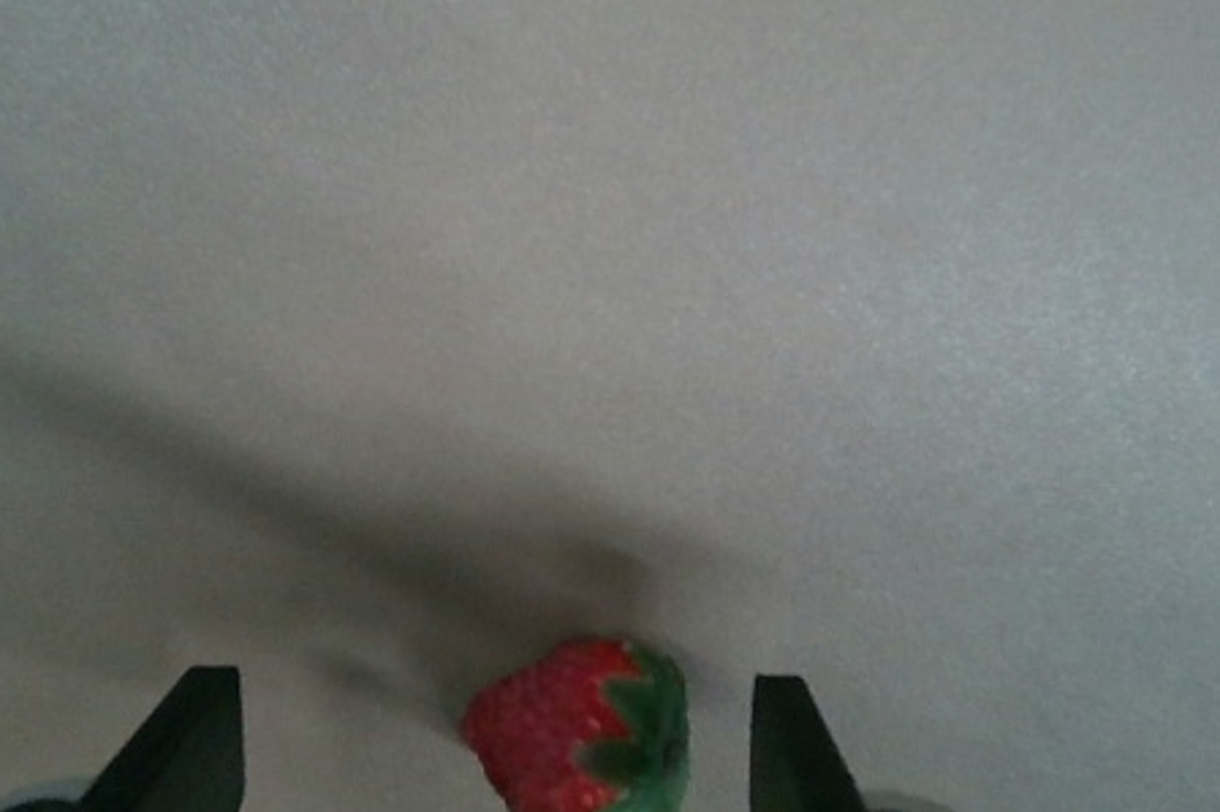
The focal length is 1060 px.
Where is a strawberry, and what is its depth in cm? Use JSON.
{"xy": [574, 734], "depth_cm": 15.3}
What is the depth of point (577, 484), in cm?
16.7
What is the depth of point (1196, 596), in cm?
17.3
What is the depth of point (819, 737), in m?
0.134
